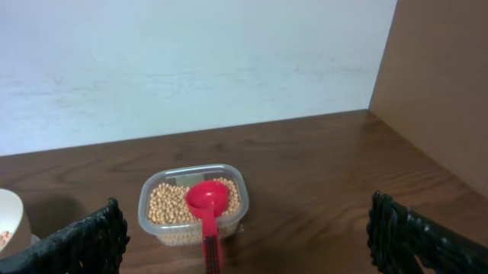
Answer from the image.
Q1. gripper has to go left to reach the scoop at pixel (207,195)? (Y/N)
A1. Y

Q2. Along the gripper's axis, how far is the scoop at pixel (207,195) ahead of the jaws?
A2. It's 25.0 cm.

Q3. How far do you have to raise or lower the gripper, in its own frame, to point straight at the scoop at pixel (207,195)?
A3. Move the gripper 18.1 cm down.

